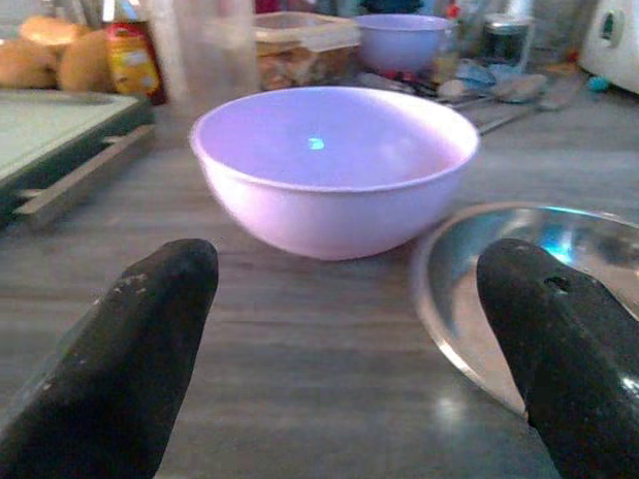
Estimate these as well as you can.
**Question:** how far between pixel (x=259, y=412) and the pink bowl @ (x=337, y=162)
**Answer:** 16.2 cm

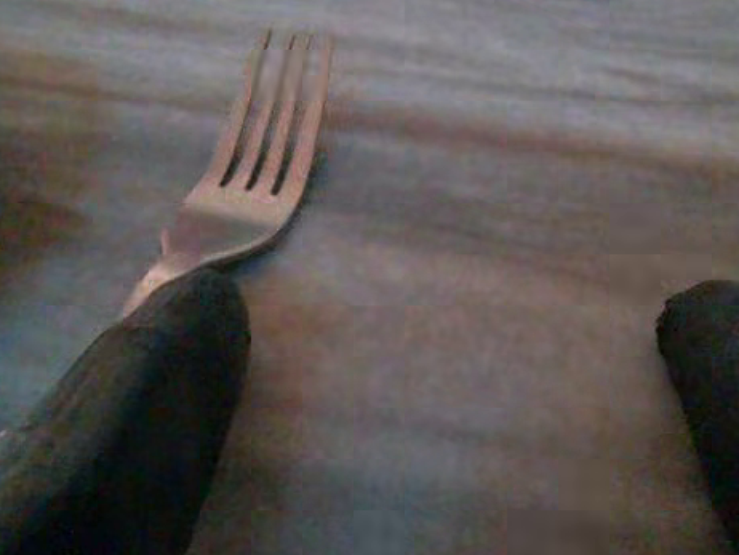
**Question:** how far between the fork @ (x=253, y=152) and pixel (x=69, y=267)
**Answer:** 4.1 cm

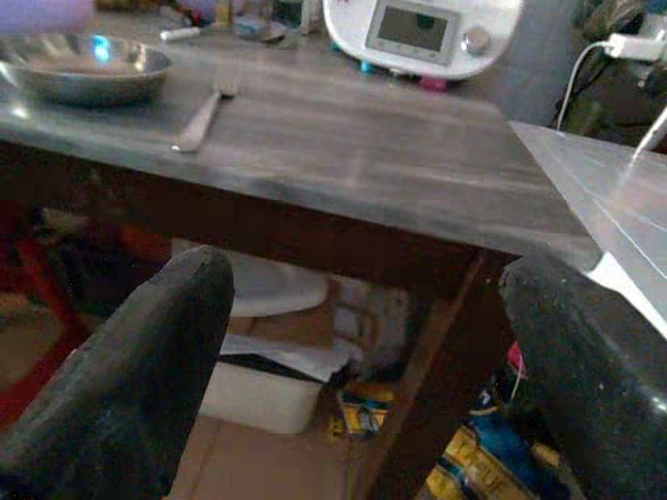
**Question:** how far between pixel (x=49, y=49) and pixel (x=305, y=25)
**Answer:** 52.2 cm

